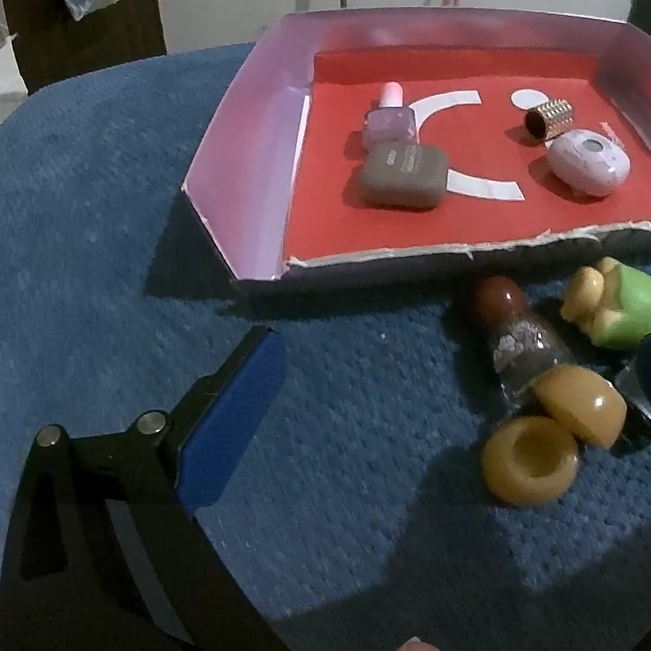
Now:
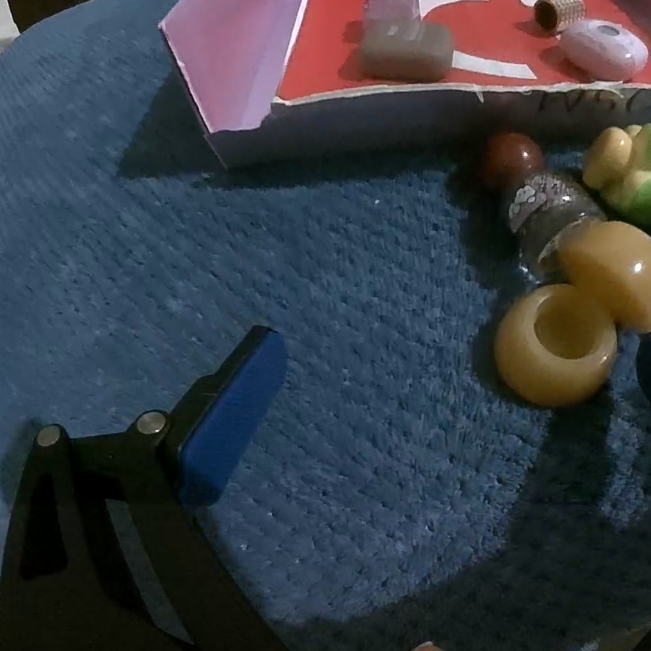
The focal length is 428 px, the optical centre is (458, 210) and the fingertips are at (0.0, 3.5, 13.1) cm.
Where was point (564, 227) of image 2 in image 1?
[538, 374]
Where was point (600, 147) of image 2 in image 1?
[575, 287]
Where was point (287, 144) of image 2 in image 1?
[302, 286]
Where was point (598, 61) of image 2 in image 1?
[581, 178]
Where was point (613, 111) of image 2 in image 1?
[590, 247]
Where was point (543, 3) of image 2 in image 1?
[533, 112]
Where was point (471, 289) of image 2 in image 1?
[462, 415]
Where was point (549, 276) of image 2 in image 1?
[526, 406]
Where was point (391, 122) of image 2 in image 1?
[392, 271]
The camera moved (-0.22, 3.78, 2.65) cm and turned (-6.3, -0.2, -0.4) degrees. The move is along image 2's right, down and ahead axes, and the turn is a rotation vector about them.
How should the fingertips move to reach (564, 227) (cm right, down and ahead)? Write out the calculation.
Match in image 1: (538, 374)
Lens distortion: too large to triangulate
Estimated depth: about 12.7 cm
Right of the camera = (x - centre x) * depth / focal length = (564 - 458) * 12.7 / 428 = 3.1 cm
Down from the camera = (y - centre y) * depth / focal length = (227 - 210) * 12.7 / 428 = 0.5 cm
Offset = (right, down, depth) - fingertips = (3.1, 0.5, 12.7) - (0.0, 3.5, 13.1) = (3.1, -3.0, -0.4) cm
If I closed now, would that point be between the fingertips? no
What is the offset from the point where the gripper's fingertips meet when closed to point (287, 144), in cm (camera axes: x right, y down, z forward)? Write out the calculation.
Match in image 1: (302, 286)
Lens distortion: too large to triangulate
Estimated depth: about 15.4 cm
Right of the camera: about -6.6 cm
Down from the camera: about -2.5 cm
Offset = (right, down, depth) - fingertips = (-6.6, -2.5, 15.4) - (0.0, 3.5, 13.1) = (-6.6, -6.0, 2.3) cm
If I closed now, would that point be between the fingertips? no
